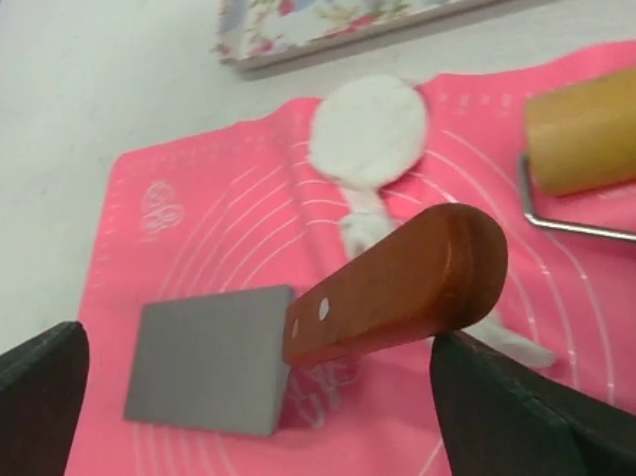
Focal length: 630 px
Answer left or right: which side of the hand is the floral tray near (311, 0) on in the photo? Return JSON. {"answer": "right"}
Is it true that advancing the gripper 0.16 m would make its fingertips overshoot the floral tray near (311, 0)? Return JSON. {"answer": false}
